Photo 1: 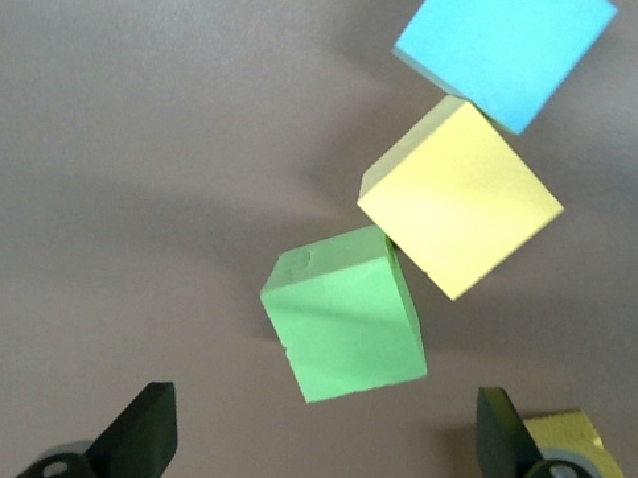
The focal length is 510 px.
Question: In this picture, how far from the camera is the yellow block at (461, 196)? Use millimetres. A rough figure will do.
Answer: 208

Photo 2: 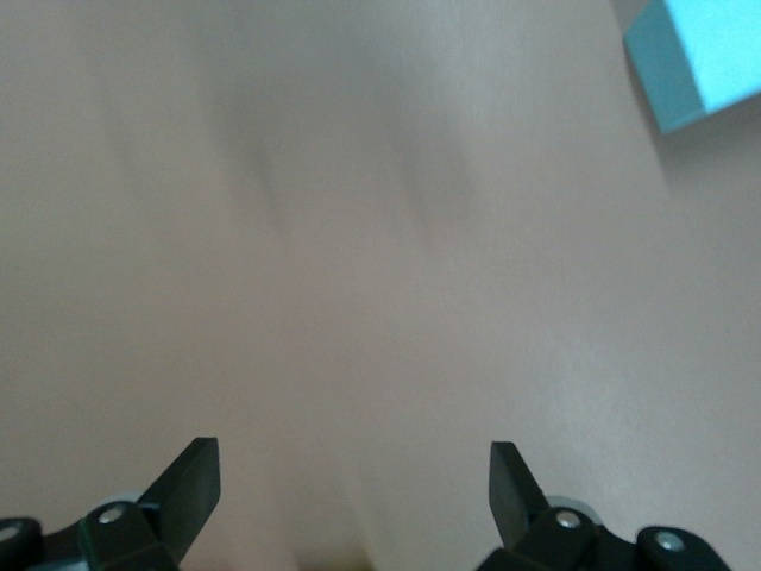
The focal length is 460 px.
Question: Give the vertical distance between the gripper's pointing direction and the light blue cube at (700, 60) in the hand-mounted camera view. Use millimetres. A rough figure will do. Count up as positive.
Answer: 162

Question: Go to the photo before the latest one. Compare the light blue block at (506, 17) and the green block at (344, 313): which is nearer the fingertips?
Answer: green block

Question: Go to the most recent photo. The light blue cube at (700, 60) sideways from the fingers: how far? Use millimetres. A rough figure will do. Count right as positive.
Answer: 154

